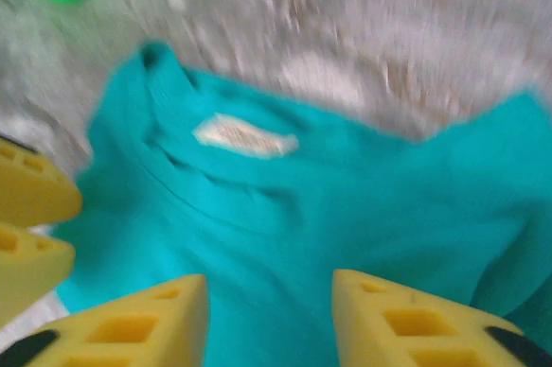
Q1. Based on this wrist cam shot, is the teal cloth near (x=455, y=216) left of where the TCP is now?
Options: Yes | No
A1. No

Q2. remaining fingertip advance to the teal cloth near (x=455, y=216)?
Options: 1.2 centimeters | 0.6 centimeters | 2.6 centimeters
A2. 2.6 centimeters

